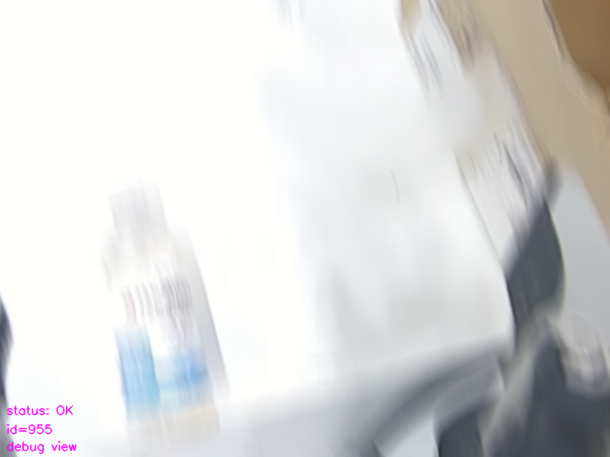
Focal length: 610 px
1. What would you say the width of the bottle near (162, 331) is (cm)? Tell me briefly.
The physical width of the bottle near (162, 331) comes out to 7.6 centimetres.
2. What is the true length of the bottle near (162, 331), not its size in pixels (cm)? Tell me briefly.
The longest visible dimension of the bottle near (162, 331) is 17.9 centimetres.
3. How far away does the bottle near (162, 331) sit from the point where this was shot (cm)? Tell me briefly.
The camera is separated from the bottle near (162, 331) by 42.1 centimetres.
